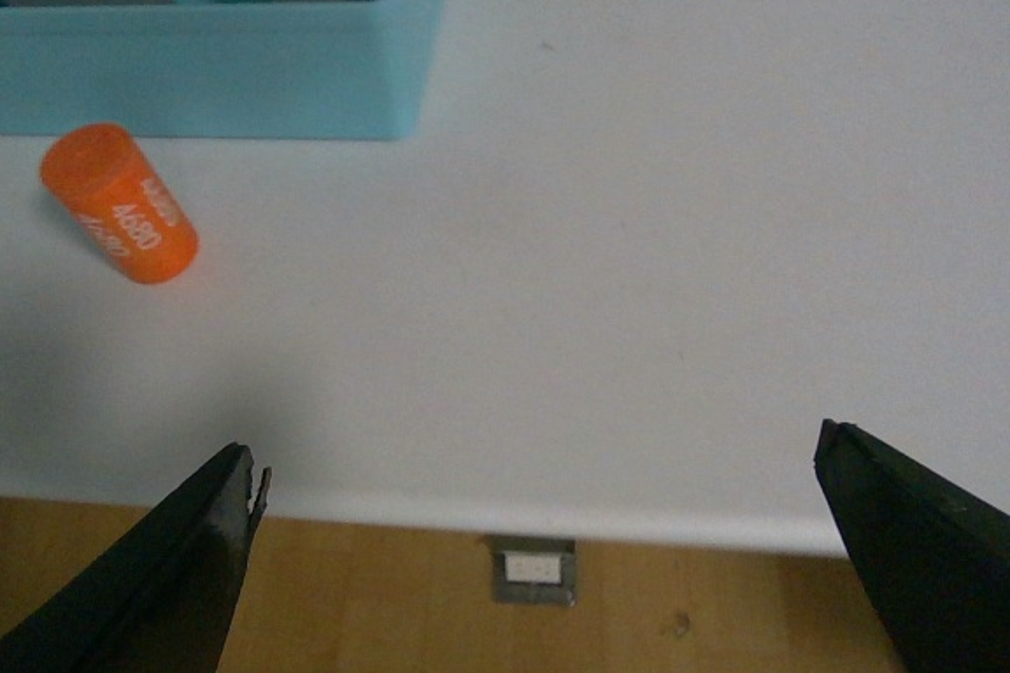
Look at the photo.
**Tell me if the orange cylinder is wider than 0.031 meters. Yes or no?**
yes

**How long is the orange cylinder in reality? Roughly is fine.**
approx. 0.09 meters

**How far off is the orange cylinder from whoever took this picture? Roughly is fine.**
approx. 0.33 meters

